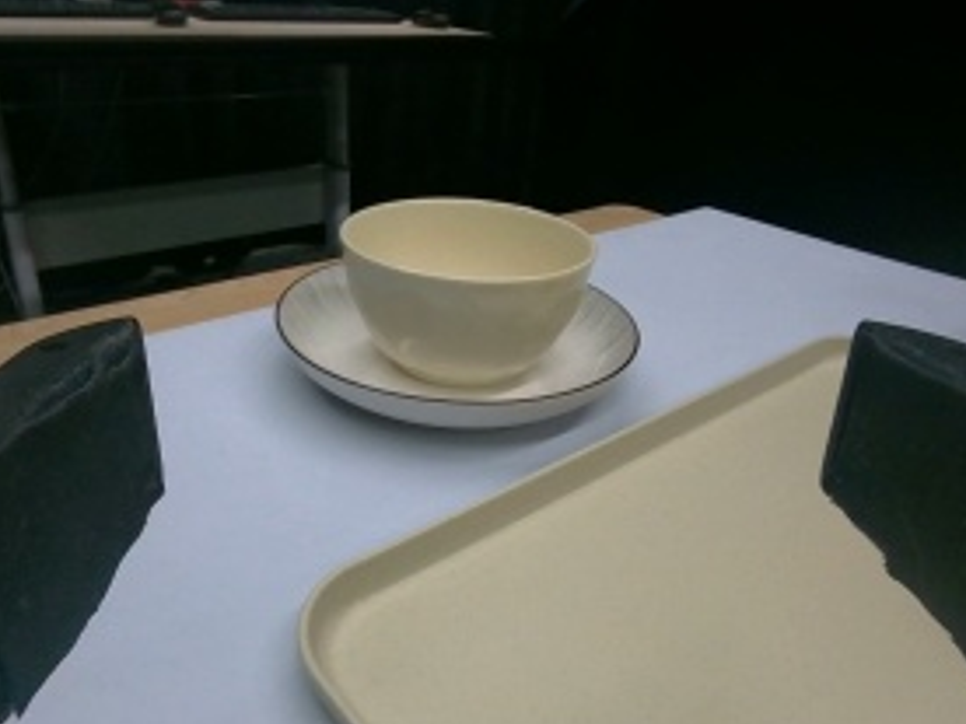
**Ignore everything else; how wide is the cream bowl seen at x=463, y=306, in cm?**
~10.4 cm

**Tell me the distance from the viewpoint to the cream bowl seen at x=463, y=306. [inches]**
~12.5 in

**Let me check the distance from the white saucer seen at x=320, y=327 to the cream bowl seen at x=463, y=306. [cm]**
~11.3 cm

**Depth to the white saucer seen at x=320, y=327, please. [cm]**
~40.4 cm

